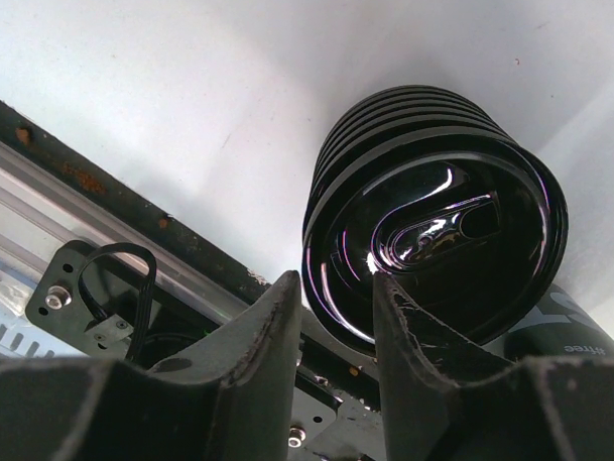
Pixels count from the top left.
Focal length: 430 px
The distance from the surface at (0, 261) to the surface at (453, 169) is 27.6 cm.
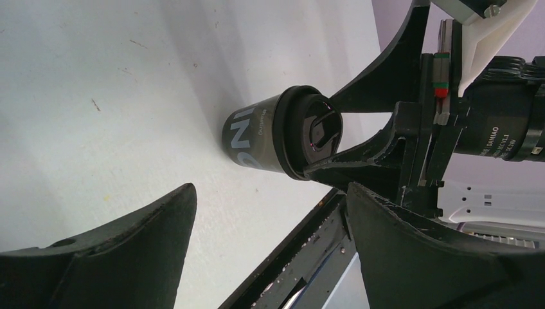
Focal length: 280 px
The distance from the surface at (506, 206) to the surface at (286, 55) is 37.8 cm.
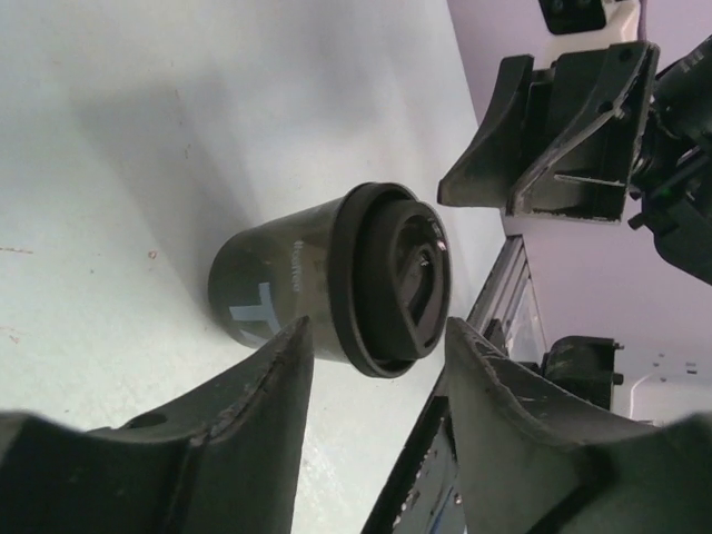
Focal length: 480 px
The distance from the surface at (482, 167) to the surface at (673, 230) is 15.9 cm.
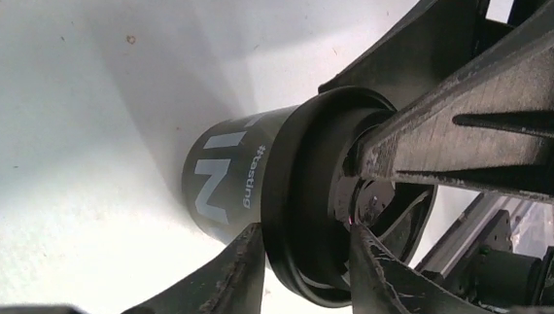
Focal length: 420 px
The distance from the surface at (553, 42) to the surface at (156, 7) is 17.2 cm.
